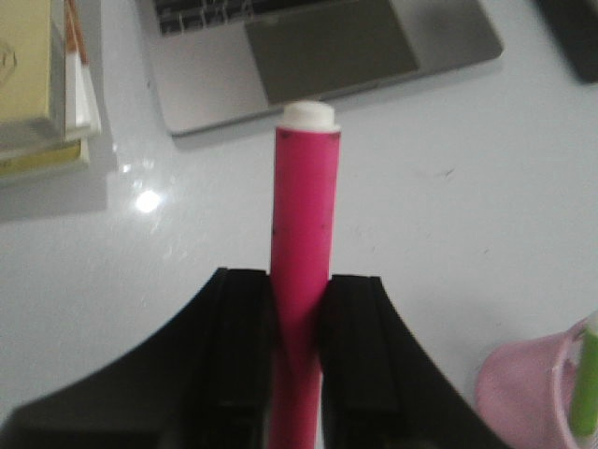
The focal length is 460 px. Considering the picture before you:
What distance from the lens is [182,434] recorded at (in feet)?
0.22

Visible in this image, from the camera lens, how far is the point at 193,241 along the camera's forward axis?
1.114ft

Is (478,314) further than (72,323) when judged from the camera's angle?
Yes

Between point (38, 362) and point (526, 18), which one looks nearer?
point (38, 362)

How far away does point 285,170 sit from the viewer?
98 millimetres

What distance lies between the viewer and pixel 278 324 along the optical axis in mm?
110

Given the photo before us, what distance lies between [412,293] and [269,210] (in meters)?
0.12

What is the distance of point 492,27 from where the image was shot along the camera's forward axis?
424 millimetres

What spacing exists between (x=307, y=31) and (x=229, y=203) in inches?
6.81

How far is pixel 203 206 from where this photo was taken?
1.149ft

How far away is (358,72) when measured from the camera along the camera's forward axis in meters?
0.40

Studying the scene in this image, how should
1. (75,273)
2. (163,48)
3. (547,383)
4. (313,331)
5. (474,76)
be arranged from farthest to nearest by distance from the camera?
(474,76) → (163,48) → (75,273) → (547,383) → (313,331)

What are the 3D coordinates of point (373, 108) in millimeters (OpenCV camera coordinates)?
(63, -81, 394)

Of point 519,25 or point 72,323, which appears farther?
point 519,25

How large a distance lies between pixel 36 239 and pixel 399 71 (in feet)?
1.04

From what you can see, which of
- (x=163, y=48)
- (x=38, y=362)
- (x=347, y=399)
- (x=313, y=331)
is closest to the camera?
(x=347, y=399)

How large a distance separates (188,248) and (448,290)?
7.62 inches

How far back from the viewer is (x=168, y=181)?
35.6cm

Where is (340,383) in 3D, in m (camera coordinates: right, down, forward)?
(0.007, 0.030, 0.077)

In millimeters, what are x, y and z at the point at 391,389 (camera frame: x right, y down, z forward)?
(15, 30, 76)

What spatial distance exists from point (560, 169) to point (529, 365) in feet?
0.63

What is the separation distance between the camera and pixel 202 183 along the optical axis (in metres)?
0.36

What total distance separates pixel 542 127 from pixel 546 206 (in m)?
0.07
